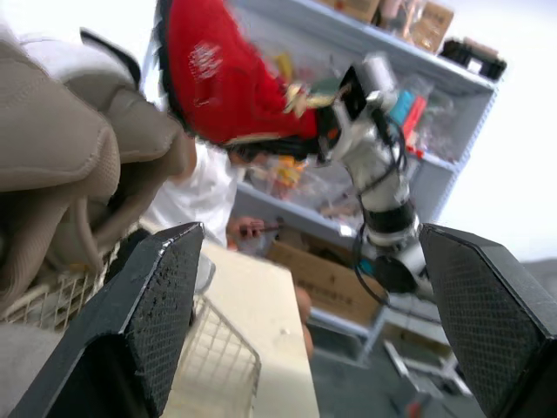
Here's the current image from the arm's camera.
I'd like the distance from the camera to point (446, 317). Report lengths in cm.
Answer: 8.9 centimetres
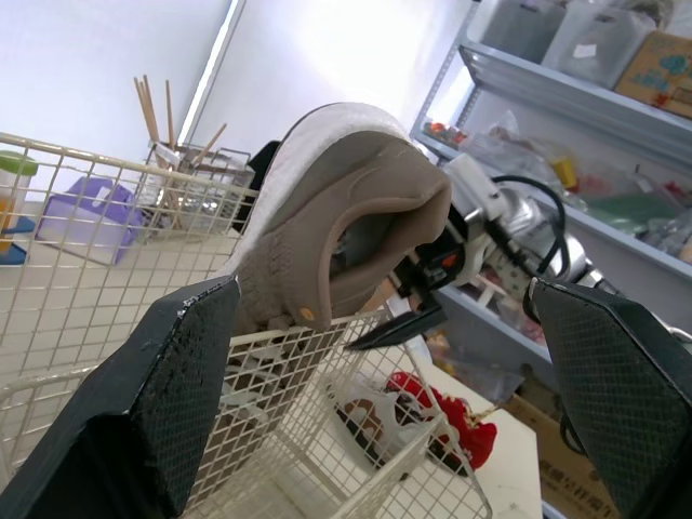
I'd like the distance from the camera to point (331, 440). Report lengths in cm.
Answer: 45.8 centimetres
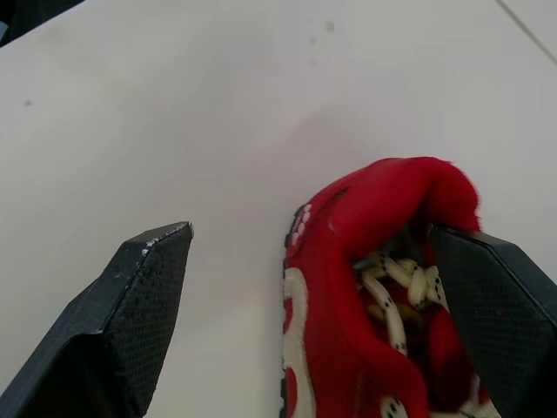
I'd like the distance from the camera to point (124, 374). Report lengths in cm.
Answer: 6.0 centimetres
